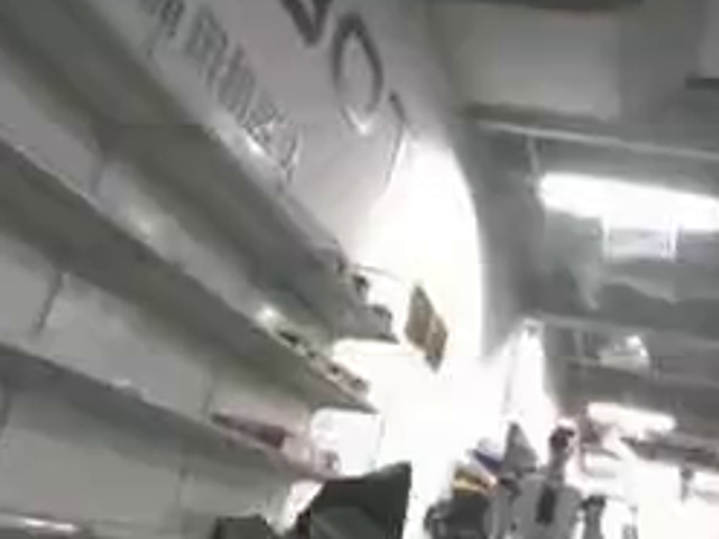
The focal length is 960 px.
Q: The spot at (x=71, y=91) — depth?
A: 223.0 centimetres
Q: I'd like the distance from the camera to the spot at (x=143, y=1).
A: 252.6 centimetres
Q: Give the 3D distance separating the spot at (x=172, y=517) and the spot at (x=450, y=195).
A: 271.3 centimetres
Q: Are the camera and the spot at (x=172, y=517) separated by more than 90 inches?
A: Yes
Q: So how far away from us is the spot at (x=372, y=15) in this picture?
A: 388.2 centimetres
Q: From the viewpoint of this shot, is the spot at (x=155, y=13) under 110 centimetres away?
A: No
